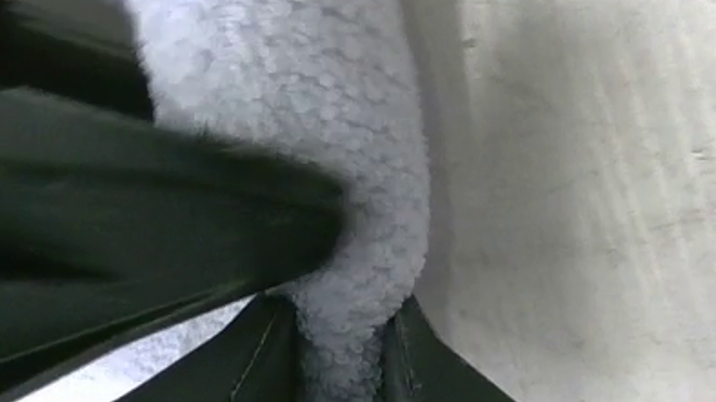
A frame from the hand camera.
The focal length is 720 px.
**What's the left-right separation from the fingertips to the light blue towel near <278, 24>, in millimetres?**
10 to the left

